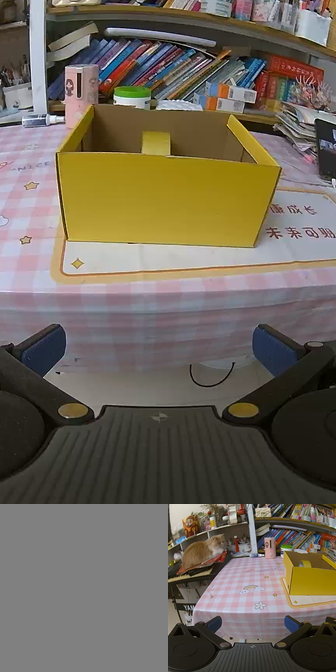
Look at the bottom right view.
depth of pixel 181,589
=> Approx. 116.8 centimetres
Tell me the distance from the viewpoint to the cat @ 201,550.
=> Approx. 64.2 centimetres
Can you tell me whether the spray bottle @ 256,555 or the yellow tape roll @ 305,563 is closer to the camera?
=> The yellow tape roll
How far away from the viewer does the pink dispenser @ 270,547 sit?
=> Approx. 65.5 centimetres
Pixel 183,551 vs the keyboard @ 183,577: is the first one farther from the camera? (Y/N)
=> Y
Find which of pixel 289,625 and pixel 190,574 lies farther from the camera.
=> Pixel 190,574
What's farther from the viewpoint: pixel 237,608 or pixel 291,521?
=> Pixel 291,521
